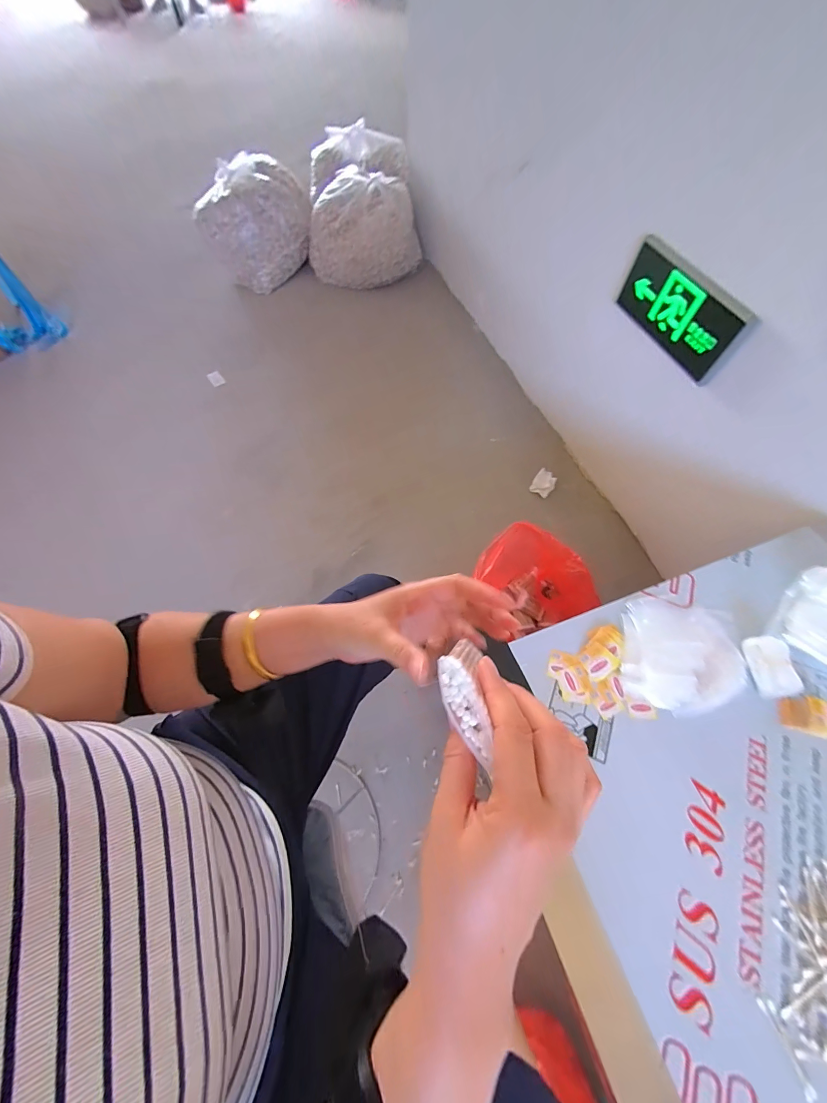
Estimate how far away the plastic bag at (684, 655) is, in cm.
56.4
